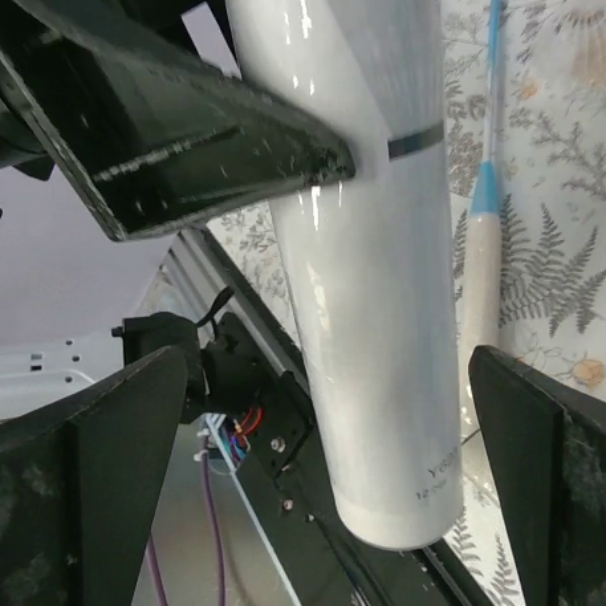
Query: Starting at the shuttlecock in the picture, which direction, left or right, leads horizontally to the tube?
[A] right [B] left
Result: B
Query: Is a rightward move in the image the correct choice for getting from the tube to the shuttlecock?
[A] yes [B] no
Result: A
